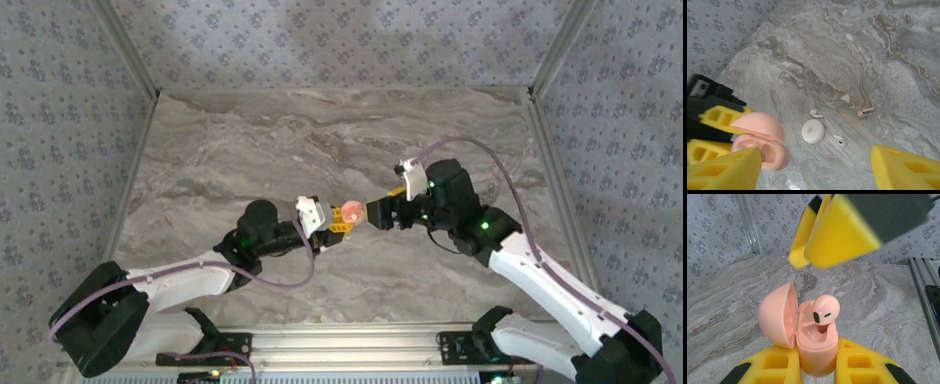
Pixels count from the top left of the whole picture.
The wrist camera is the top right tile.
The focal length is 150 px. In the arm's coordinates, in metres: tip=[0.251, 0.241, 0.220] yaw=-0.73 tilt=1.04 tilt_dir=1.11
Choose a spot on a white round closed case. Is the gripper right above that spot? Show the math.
White round closed case: at (813, 131)
Going straight down, the gripper lands at: (867, 174)
Offset right in the picture ~ -0.089 m
Offset up in the picture ~ 0.080 m
Picture right, in the arm's axes = (cos(yaw), sin(yaw)) = (cos(-0.73), sin(-0.73)) = (0.745, -0.667)
Picture up, in the arm's axes = (-sin(yaw), cos(yaw)) = (0.667, 0.745)
Move = offset right * picture right + offset up * picture up = -0.089 * (0.745, -0.667) + 0.080 * (0.667, 0.745) = (-0.013, 0.119) m
Goal = tip + move = (0.251, 0.241) + (-0.013, 0.119) = (0.238, 0.360) m
Length of the move = sqrt((-0.013)**2 + 0.119**2) = 0.120 m
Lined up (within 0.02 m)? 0.120 >= 0.02, so no
